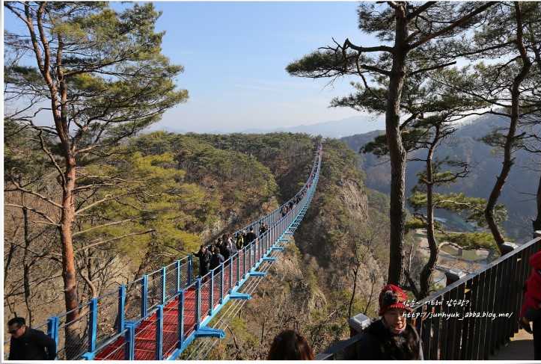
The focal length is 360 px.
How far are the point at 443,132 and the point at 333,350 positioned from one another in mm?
7824

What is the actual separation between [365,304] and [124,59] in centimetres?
1386

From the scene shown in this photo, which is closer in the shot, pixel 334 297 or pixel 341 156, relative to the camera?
pixel 334 297

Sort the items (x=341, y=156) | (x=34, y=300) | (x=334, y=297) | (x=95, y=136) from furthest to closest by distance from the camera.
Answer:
1. (x=341, y=156)
2. (x=334, y=297)
3. (x=34, y=300)
4. (x=95, y=136)

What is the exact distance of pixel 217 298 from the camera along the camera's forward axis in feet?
17.4

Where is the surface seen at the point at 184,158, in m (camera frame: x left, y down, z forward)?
(6.53, -1.82, 27.50)

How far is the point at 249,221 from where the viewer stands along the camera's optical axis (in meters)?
23.8

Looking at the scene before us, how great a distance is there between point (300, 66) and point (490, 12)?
297 centimetres

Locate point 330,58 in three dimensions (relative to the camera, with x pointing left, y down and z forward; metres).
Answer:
(-0.88, -1.82, 5.32)

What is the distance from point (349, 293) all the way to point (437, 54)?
13.5m

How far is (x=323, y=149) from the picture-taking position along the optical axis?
121 ft

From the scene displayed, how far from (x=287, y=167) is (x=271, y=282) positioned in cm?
1660

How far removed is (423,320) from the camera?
63.8 inches

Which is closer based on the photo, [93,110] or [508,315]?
[508,315]

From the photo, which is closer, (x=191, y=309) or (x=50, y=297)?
(x=191, y=309)

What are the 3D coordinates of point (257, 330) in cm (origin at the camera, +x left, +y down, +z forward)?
(59, 659, 1603)

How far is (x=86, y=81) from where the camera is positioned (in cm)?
618

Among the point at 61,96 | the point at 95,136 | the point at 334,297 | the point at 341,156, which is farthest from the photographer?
the point at 341,156

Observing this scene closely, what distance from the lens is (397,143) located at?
4.27 m

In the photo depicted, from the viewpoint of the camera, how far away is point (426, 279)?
24.4 feet

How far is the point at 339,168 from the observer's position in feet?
107

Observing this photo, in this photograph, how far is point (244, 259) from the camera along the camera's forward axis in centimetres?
651

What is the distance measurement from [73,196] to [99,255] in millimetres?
5144
